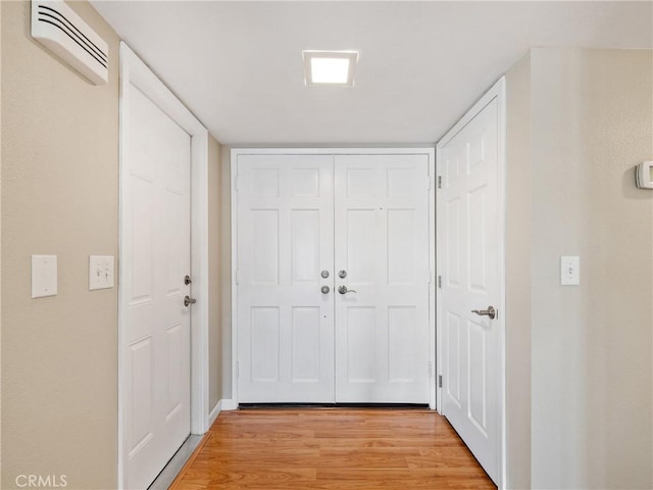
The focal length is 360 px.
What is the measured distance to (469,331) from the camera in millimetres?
2303

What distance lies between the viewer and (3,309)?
3.15 feet

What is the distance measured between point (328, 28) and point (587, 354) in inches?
70.3

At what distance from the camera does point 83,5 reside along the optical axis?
128 cm

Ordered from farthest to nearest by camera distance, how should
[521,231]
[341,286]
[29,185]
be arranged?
1. [341,286]
2. [521,231]
3. [29,185]

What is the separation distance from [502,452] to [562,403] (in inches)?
17.2

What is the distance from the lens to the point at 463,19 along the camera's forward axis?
4.58ft

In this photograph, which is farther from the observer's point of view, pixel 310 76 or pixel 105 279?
pixel 310 76

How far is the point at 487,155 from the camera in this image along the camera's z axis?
80.0 inches

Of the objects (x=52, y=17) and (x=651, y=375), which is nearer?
(x=52, y=17)

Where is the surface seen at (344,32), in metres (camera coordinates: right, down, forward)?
(0.07, -0.86, 1.47)

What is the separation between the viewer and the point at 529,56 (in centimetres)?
162

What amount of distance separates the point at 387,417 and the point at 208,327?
151cm

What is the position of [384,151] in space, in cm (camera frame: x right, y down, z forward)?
(47, -77, 298)

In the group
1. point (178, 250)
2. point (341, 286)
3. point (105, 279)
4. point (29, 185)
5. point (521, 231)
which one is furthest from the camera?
point (341, 286)

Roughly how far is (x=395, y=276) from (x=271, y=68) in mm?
1848

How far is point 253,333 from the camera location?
298 cm

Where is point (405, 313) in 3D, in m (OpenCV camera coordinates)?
(0.65, 0.57, 2.98)

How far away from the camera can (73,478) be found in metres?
1.22

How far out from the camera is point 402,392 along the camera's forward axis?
2.96m

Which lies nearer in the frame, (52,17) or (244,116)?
(52,17)

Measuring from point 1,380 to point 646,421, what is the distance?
240cm

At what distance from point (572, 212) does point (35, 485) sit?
2.20 m
